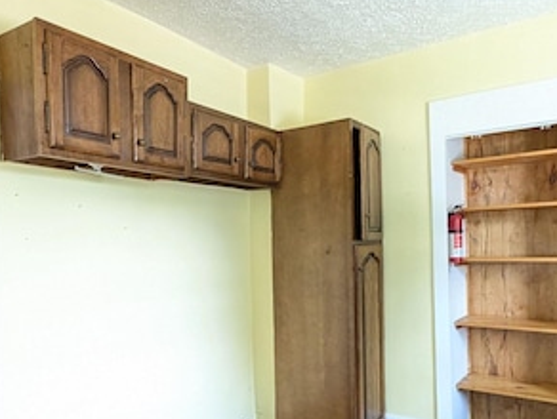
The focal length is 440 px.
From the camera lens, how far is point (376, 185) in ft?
9.59

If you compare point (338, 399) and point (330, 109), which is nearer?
point (338, 399)

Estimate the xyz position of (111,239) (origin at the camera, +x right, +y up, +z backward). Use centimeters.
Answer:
(-84, -17, -227)

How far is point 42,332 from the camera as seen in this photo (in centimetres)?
193

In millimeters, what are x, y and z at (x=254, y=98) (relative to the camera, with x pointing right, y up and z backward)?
(-153, 759, -3180)

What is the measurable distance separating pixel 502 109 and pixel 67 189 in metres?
2.39

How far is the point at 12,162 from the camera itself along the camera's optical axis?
187cm

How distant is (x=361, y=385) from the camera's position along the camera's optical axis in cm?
260

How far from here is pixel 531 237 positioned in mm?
2850

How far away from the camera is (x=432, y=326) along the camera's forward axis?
276 centimetres

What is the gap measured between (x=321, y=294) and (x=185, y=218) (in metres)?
0.95

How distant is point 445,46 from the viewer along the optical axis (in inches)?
111

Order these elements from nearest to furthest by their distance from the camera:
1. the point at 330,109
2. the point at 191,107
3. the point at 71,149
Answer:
the point at 71,149, the point at 191,107, the point at 330,109

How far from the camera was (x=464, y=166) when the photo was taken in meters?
2.98

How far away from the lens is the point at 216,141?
242 centimetres

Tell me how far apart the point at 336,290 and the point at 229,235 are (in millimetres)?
825

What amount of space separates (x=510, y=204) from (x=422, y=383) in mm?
1292

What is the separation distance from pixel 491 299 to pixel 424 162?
3.56 feet

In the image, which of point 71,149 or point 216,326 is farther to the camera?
point 216,326

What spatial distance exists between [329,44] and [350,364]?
198cm

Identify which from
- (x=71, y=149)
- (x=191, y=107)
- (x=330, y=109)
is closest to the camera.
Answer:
(x=71, y=149)

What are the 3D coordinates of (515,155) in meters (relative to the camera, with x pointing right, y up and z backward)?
(1.48, 0.32, -2.71)
